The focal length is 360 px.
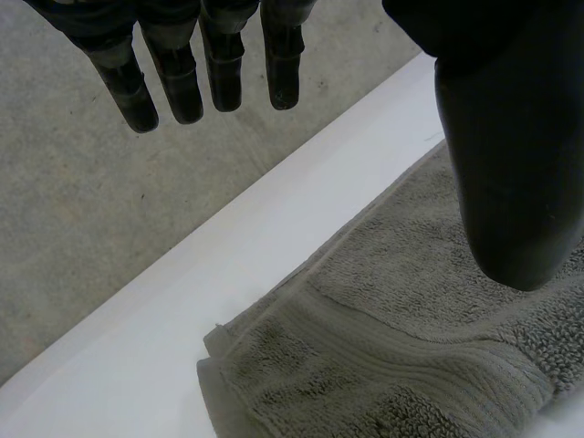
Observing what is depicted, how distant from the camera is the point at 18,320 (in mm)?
532

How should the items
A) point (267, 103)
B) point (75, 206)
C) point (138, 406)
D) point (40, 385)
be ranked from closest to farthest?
point (138, 406), point (40, 385), point (75, 206), point (267, 103)

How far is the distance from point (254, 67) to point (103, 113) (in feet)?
0.915

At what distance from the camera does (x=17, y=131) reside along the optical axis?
508mm

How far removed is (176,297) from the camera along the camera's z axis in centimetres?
46.2

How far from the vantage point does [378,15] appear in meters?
0.798

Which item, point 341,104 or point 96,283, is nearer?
point 96,283

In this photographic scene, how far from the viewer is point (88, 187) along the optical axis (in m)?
0.559

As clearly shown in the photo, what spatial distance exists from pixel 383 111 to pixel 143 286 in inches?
19.33

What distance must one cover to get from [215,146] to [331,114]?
26.6cm

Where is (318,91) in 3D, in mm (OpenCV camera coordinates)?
(54, -272, 744)

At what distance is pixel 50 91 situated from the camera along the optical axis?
0.521 meters

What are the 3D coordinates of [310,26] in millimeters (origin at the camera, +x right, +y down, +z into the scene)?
(36, -394, 719)

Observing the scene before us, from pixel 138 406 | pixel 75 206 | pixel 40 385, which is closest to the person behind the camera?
pixel 138 406

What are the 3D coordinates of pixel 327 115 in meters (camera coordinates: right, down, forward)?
(0.072, -0.226, 0.759)

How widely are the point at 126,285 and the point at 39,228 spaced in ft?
0.494

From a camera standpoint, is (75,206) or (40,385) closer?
(40,385)

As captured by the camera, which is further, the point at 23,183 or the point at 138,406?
the point at 23,183

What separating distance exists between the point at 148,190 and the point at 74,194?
10.8cm

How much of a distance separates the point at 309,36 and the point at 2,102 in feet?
1.761

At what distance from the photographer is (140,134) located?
587mm

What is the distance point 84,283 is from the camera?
0.569 metres

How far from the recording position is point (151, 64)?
58.3 centimetres
